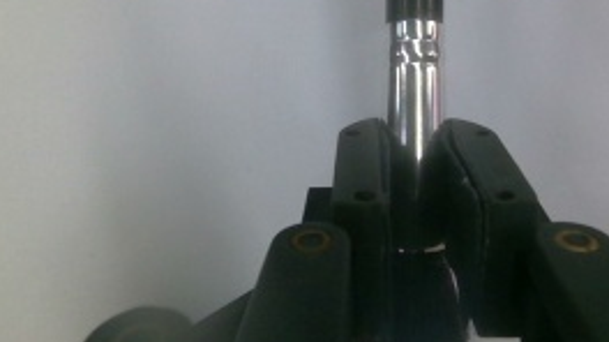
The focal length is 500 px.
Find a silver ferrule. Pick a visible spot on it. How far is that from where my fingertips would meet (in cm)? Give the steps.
Where the fingertips would meet: at (407, 159), depth ≈ 11.2 cm
Silver ferrule: at (414, 114), depth ≈ 8.7 cm
Forward = object depth - fingertip depth = 8.7 - 11.2 = -2.5 cm
Right of the fingertips ≈ -0.1 cm
Down from the fingertips ≈ -0.9 cm
Straight-line distance = sqrt(forward^2 + right^2 + down^2) = sqrt((-2.5)^2 + (-0.1)^2 + (-0.9)^2) = 2.7 cm
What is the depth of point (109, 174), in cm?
15.6
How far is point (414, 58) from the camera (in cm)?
8.6
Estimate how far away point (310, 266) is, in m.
0.064
